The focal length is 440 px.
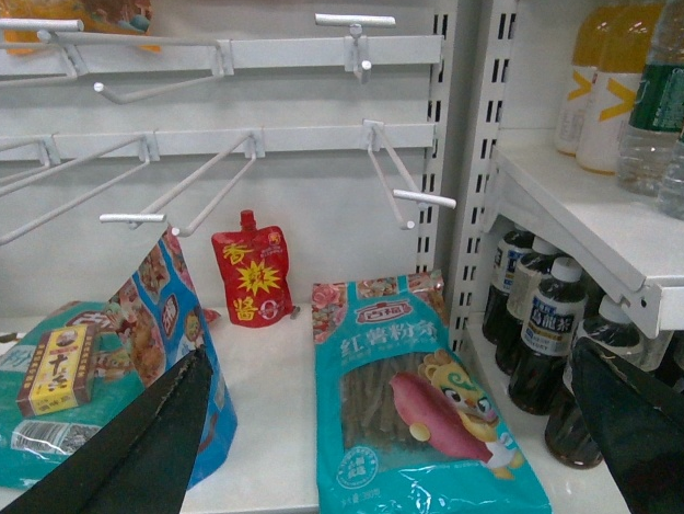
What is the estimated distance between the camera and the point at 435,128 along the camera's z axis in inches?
22.16

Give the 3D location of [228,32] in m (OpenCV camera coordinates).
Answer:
(-0.131, -0.258, 0.510)

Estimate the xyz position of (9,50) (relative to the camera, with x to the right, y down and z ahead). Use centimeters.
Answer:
(-36.4, -22.6, 49.2)

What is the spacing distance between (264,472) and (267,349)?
0.20 m

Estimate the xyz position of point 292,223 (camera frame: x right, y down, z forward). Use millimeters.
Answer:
(-71, -49, 639)

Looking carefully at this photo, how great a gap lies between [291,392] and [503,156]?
39.8 cm

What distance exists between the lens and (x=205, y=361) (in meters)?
0.10

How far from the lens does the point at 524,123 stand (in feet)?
1.92

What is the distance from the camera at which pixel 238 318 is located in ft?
2.12

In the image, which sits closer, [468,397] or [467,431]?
[467,431]

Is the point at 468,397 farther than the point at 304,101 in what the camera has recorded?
No

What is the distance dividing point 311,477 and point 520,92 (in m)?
0.52

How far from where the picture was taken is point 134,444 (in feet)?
0.23

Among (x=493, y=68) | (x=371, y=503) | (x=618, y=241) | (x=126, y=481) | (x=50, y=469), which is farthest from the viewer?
(x=493, y=68)

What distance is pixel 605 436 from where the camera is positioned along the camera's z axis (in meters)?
0.09

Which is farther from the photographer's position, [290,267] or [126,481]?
[290,267]

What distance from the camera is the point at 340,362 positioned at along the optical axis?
1.777 ft

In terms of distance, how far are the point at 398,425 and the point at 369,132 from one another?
1.134ft

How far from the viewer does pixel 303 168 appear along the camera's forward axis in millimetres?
600

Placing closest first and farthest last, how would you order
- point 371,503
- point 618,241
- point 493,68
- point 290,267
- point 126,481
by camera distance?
point 126,481, point 618,241, point 371,503, point 493,68, point 290,267

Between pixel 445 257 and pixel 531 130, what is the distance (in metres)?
0.23

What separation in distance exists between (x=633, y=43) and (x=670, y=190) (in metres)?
0.16

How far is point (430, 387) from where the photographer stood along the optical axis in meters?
0.47
